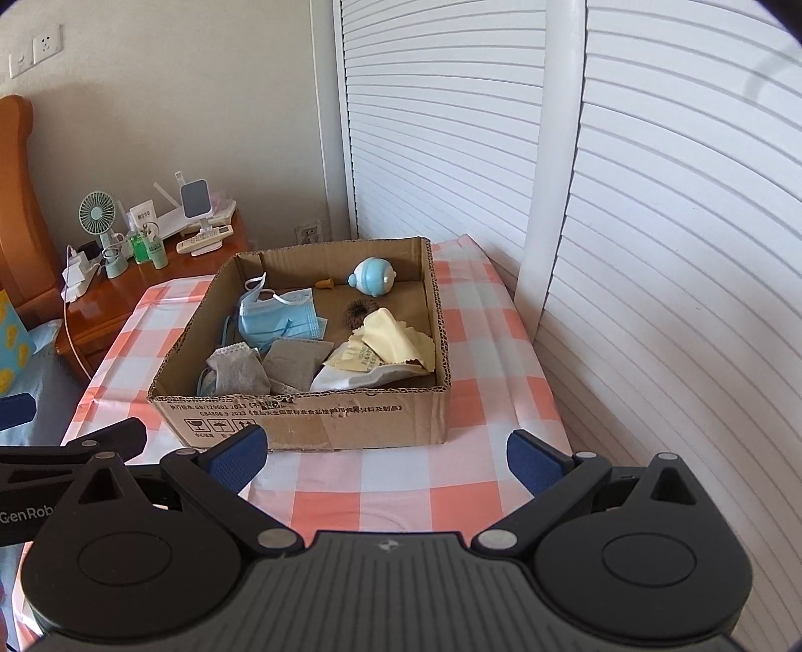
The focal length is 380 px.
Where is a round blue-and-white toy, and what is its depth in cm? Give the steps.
Location: (373, 275)
Edge pixels: (356, 266), (392, 286)
Apparent size = √((392 − 356)² + (286 − 266)²) = 41 px
Actual size ≈ 4.8 cm
Distance = focal length × actual size / apparent size = 380 × 4.8 / 41 = 44.5 cm
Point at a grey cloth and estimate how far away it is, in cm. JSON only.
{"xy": [295, 363], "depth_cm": 34.0}
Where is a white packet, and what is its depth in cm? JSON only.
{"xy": [360, 376], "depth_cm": 27.3}
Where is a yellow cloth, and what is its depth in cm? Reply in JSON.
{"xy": [398, 341], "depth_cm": 33.3}
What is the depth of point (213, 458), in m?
0.093
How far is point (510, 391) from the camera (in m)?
0.353
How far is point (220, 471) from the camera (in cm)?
9.5
